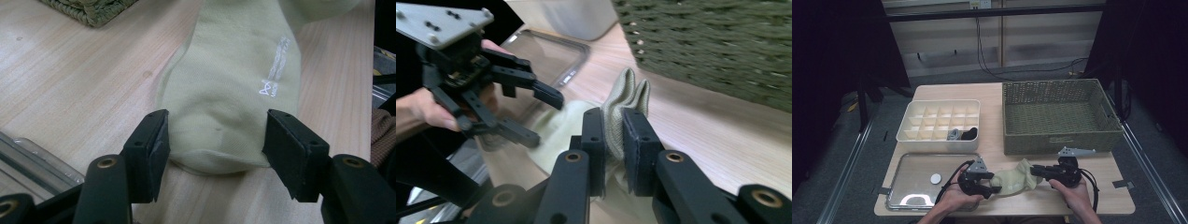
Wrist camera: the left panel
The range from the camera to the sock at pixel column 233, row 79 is 101 mm.
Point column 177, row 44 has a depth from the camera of 150 mm.
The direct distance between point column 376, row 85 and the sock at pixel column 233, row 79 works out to 1396 mm.
